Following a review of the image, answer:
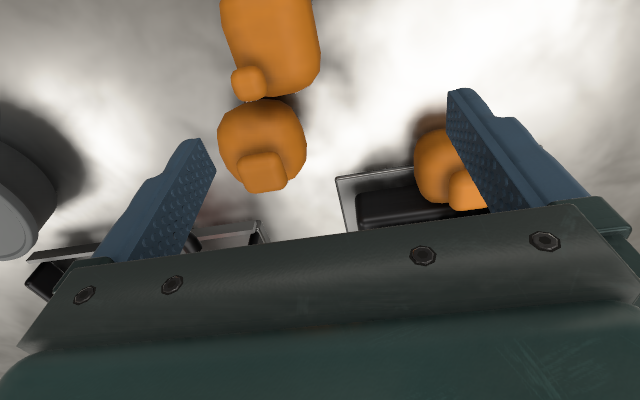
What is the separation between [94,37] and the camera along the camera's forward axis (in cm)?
22.9

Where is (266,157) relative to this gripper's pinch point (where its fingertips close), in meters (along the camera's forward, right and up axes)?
(0.063, -0.036, -0.002)

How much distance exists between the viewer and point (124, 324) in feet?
0.20

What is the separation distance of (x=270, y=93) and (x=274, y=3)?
0.05 meters

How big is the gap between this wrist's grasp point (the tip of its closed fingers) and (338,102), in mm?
118

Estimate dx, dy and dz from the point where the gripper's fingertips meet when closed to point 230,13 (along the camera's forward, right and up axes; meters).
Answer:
(0.031, -0.051, 0.074)

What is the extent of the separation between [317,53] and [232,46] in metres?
0.05

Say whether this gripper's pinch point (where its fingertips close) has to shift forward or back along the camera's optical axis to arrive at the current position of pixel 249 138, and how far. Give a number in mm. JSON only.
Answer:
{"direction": "forward", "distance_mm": 71}

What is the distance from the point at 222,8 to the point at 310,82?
0.212 ft

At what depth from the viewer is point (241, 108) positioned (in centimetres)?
22.9

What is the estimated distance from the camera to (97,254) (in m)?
0.10

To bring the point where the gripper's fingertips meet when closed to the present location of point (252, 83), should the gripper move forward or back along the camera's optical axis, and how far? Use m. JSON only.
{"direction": "forward", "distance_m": 0.038}

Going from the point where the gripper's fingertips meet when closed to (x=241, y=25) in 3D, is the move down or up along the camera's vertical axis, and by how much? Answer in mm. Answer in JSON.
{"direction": "up", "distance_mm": 68}

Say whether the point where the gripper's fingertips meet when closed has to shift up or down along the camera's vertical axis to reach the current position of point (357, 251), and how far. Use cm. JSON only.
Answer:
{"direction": "down", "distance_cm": 4.0}

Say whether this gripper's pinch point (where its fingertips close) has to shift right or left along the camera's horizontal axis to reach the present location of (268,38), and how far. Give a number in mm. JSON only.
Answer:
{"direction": "left", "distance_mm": 30}

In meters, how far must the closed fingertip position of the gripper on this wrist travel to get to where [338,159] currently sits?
0.14

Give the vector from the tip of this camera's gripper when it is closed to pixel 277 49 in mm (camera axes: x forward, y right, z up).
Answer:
(39, -25, 58)

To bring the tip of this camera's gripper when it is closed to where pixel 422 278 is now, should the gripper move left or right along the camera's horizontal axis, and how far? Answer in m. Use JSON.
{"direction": "right", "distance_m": 0.017}

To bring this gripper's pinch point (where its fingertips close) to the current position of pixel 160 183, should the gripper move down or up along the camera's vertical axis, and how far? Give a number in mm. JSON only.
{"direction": "down", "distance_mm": 24}

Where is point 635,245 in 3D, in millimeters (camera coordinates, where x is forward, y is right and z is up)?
(358, 348, -50)
